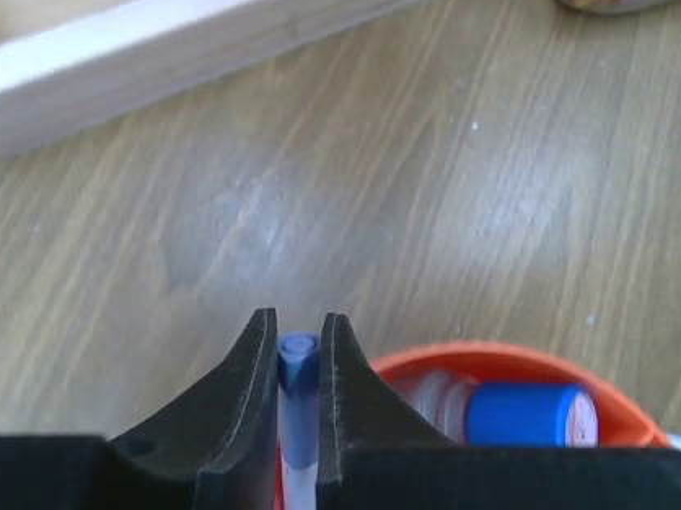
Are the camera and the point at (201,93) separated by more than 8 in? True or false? True.
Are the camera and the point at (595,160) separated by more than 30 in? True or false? False.
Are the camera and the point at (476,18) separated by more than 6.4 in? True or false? True.
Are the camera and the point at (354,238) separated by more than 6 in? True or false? True.
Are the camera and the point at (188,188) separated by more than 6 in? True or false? True.
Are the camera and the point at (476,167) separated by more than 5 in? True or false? True.
